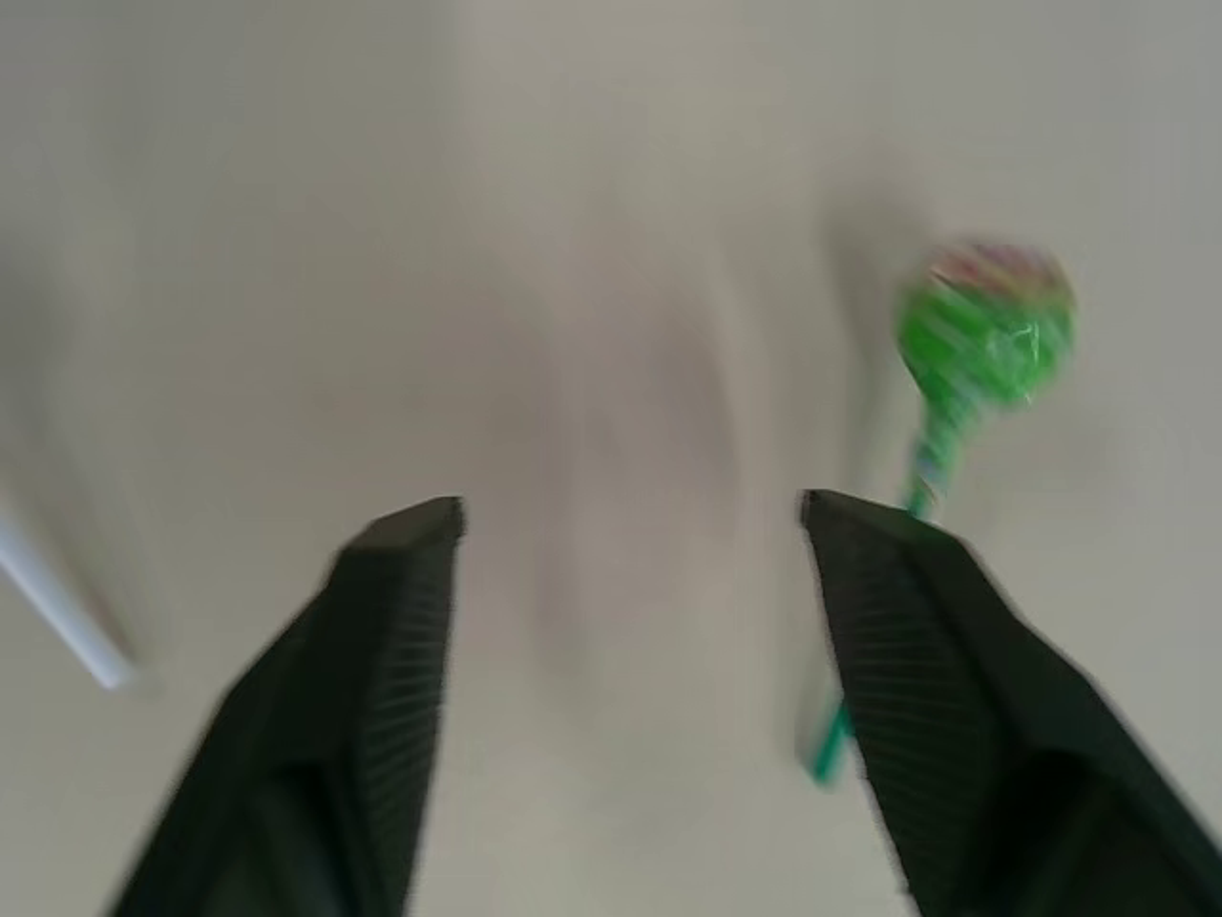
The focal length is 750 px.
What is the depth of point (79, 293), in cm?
11.0
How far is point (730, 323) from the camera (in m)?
0.122
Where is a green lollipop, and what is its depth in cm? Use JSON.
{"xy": [988, 323], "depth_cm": 10.9}
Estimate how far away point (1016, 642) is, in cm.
6.5
